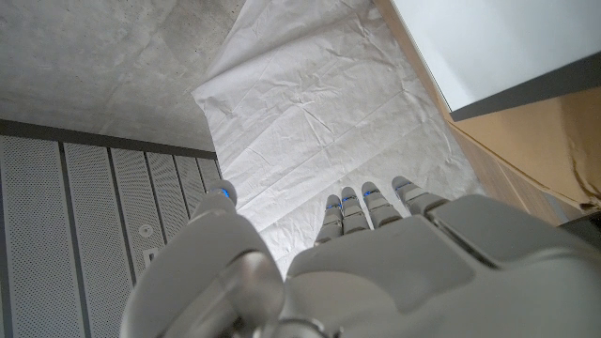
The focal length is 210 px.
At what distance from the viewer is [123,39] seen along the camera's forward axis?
90.9cm

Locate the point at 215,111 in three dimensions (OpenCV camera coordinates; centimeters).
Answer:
(-41.7, -30.4, 101.0)

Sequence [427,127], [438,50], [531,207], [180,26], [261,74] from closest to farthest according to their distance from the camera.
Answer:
1. [438,50]
2. [531,207]
3. [427,127]
4. [261,74]
5. [180,26]

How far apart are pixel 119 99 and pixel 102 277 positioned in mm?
854

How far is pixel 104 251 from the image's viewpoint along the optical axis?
107.0cm

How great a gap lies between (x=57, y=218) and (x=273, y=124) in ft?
3.679

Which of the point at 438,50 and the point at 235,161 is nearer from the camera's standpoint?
the point at 438,50

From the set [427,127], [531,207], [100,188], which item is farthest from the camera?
[100,188]

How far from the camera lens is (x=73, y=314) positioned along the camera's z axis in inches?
35.24

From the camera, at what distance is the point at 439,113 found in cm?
57.4

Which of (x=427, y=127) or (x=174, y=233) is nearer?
(x=427, y=127)

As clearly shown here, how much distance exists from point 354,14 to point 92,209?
1501mm

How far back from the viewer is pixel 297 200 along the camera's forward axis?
76.3 centimetres

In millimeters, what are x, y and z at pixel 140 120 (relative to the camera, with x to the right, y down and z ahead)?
(-1024, -344, 1323)

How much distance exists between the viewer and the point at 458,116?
243mm

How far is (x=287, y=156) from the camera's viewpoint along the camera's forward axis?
793mm

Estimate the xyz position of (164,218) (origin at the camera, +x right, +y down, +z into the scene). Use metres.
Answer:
(-0.911, 0.238, 1.387)

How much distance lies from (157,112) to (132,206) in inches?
21.93

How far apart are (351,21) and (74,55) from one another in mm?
1144

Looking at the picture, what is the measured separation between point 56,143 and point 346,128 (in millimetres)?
1507

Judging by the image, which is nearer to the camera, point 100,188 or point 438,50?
point 438,50

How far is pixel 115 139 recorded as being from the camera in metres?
1.353

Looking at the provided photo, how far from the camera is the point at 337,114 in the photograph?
28.02 inches
